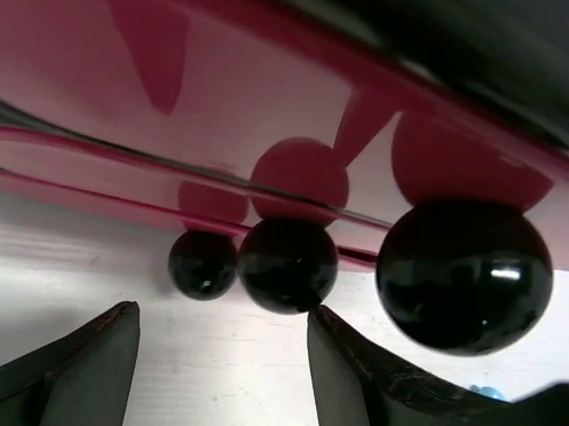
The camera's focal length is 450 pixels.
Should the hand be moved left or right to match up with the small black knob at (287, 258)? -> right
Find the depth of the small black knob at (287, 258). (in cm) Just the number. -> 13.0
